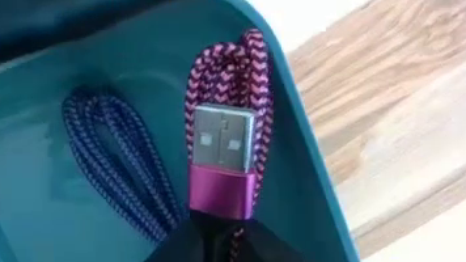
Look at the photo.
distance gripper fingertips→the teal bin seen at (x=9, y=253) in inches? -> Roughly 4.7 inches.
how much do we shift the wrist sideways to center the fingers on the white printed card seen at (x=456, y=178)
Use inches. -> I can't see the white printed card here.
